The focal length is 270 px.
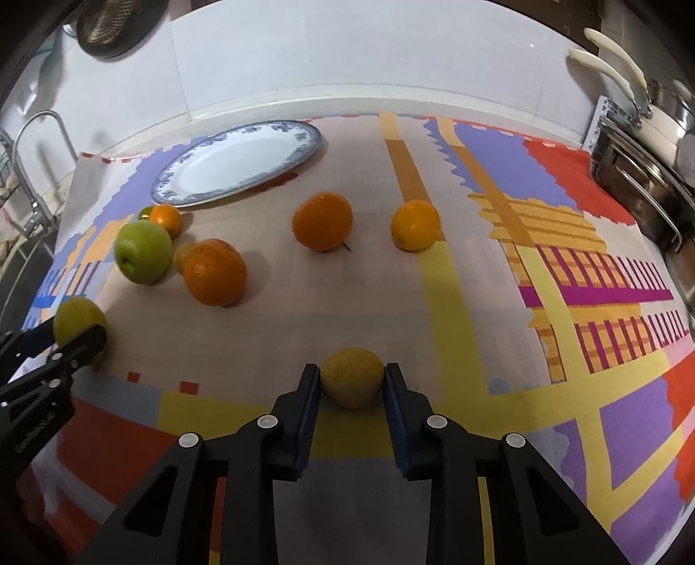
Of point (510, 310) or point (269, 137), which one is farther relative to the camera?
point (269, 137)

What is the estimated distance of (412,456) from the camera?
0.213 feet

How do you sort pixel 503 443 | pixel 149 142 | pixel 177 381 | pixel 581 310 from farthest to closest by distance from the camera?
pixel 149 142, pixel 581 310, pixel 177 381, pixel 503 443

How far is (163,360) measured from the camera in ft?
0.44

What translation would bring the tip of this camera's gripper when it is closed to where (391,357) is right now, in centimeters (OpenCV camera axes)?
(2.0, -0.6, 0.8)

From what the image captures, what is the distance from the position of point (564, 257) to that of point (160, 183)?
1.444 ft

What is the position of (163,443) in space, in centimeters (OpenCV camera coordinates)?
(-10.3, 7.9, 10.4)

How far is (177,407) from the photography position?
0.385 feet

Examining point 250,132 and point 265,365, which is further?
point 250,132

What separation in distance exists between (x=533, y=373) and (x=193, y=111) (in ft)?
1.77

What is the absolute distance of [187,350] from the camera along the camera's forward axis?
138 millimetres

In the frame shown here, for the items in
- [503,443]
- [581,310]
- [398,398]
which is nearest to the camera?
[503,443]

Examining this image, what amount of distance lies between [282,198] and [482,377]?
8.12 inches

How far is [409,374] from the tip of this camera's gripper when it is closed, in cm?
2.9

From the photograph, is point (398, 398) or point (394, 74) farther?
point (394, 74)

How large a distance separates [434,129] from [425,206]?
0.25m

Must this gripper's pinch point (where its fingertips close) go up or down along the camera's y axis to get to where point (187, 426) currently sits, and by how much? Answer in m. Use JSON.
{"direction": "down", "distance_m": 0.031}

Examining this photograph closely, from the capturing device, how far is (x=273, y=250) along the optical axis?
7.17 inches

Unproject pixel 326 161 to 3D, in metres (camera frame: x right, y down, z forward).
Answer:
(-0.026, -0.145, 0.257)

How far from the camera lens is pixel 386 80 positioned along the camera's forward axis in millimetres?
291

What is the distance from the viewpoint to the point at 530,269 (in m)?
0.17

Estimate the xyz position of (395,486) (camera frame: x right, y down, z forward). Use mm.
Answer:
(20, 85, 99)

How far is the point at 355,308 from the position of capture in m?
0.15

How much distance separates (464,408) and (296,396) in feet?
0.28

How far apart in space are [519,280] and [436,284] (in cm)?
6.7

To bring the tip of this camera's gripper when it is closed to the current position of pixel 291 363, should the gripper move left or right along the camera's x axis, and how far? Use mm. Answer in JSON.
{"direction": "left", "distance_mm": 32}

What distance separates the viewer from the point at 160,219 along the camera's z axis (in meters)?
0.18
